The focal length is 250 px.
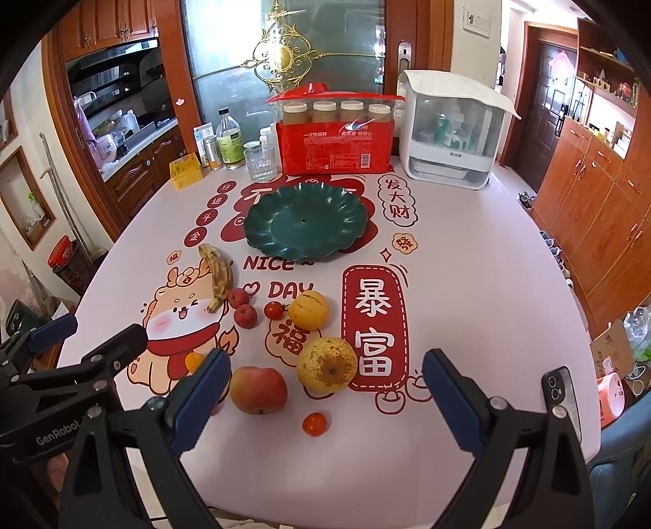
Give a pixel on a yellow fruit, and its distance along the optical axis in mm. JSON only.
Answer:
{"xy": [308, 309], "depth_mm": 315}

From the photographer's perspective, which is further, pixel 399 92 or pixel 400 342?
pixel 399 92

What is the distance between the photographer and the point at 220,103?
61.0 centimetres

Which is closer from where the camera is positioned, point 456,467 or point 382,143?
point 456,467

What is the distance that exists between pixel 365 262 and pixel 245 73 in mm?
694

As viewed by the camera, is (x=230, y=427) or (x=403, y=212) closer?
(x=230, y=427)

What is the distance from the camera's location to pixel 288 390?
0.978 ft

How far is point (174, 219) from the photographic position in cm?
54.6

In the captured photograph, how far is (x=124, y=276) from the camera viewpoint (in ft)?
1.419

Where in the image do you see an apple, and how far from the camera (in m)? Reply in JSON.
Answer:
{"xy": [258, 390], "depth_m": 0.241}

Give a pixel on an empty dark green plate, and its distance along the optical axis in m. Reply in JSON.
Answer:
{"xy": [305, 222], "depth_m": 0.487}

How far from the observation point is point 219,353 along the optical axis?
106mm

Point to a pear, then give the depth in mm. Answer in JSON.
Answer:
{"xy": [326, 364], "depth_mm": 263}

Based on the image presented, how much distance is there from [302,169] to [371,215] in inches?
9.36

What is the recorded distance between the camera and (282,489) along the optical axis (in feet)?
0.706

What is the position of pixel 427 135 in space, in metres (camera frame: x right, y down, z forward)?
(0.247, -0.352, 0.496)

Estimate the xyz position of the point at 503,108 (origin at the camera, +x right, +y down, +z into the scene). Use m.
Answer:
(0.422, -0.407, 0.370)

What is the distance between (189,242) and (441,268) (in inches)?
20.27

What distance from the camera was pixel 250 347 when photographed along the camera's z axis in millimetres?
336

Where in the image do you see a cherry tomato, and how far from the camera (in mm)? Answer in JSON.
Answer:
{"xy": [275, 311], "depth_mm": 349}

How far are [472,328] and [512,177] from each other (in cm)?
297.0

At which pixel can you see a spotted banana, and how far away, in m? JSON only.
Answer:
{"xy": [218, 275], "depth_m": 0.380}

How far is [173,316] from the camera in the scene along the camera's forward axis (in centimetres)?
36.8
